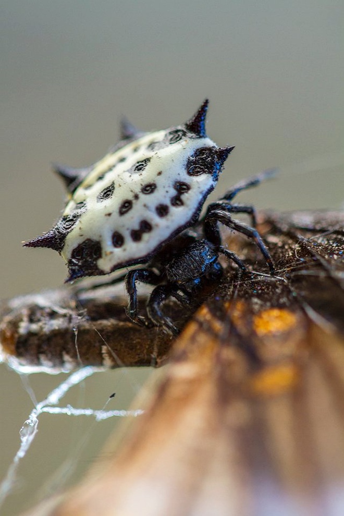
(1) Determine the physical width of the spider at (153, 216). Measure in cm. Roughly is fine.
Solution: 1
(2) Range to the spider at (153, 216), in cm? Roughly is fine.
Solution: 3
